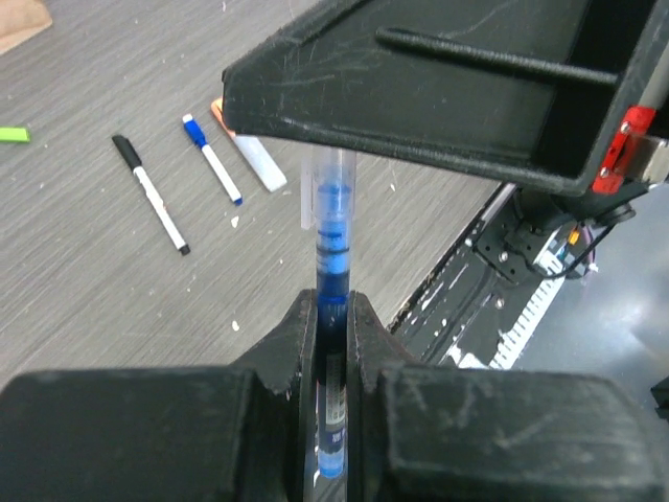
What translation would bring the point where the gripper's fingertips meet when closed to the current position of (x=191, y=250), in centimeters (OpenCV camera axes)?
(-14.0, -1.9, 25.8)

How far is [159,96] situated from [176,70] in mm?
39

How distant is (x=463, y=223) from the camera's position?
0.491 metres

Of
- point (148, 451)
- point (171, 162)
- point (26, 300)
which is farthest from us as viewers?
point (171, 162)

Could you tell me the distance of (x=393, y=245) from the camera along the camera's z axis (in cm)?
46.2

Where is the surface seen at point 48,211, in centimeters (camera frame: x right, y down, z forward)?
(-27.2, -3.9, 38.5)

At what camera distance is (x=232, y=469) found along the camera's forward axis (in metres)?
0.032

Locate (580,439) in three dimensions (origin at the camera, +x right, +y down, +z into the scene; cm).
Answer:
(1.9, 1.4, 3.1)

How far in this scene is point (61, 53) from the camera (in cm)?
42.7

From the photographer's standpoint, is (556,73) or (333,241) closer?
(556,73)

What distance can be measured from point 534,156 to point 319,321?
70 millimetres

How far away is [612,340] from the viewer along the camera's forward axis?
49.5 cm

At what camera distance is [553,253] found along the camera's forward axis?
0.508m

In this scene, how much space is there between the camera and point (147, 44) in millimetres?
453

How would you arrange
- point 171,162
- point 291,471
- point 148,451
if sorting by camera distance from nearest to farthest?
point 148,451 → point 291,471 → point 171,162

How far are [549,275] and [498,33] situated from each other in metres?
0.474

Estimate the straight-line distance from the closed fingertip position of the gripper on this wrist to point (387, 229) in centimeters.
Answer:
32.4

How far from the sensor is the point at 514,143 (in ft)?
0.298

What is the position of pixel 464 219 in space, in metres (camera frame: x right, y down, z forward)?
(0.157, -0.041, 0.492)

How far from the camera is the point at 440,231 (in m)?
0.481

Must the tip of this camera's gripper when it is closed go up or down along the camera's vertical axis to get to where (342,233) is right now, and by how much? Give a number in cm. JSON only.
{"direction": "up", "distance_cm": 2.2}

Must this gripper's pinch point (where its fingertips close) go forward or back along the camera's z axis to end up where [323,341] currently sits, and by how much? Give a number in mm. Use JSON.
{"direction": "back", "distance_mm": 29}

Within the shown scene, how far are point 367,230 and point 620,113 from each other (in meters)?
0.379

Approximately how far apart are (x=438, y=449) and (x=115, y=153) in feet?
1.516

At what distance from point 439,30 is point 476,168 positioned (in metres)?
0.029

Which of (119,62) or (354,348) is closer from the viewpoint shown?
(354,348)

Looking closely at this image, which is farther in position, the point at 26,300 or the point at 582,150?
the point at 26,300
